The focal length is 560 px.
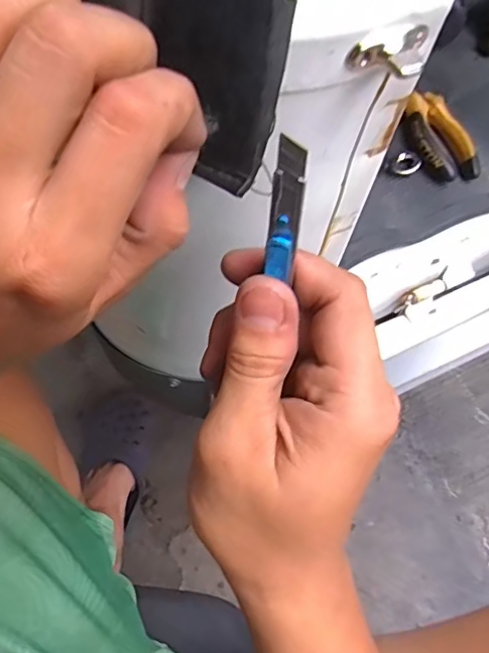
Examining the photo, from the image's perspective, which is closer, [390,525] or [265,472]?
[265,472]

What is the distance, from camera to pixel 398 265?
1.521 feet

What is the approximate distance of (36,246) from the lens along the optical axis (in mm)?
141

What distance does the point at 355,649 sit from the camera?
22.5 centimetres

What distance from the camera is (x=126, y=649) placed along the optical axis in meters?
0.422

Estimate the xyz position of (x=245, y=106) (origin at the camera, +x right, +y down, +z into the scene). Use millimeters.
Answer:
(0, -68, 175)

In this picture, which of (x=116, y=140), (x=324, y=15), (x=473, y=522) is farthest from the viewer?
(x=473, y=522)

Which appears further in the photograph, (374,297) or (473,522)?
(473,522)

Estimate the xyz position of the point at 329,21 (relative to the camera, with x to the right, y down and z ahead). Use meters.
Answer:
(0.025, -0.092, 0.171)

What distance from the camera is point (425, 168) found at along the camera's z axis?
19.14 inches

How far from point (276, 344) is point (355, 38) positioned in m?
0.100

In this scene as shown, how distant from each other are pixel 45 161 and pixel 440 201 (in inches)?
16.12

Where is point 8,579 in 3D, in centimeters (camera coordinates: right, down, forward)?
(-18.4, 19.8, 43.3)

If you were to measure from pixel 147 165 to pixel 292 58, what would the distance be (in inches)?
2.48

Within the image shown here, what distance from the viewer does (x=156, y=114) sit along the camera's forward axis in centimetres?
14.0

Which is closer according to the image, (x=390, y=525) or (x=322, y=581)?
(x=322, y=581)

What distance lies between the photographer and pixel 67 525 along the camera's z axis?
1.647 ft

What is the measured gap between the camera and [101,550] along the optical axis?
1.702 feet

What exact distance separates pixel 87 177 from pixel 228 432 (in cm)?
9.5

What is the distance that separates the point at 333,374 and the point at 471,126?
43.1 centimetres

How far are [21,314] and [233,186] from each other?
0.082 m

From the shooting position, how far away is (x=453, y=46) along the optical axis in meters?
0.536

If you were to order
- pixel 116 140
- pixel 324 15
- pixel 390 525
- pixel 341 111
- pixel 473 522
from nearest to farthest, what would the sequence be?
pixel 116 140 < pixel 324 15 < pixel 341 111 < pixel 390 525 < pixel 473 522
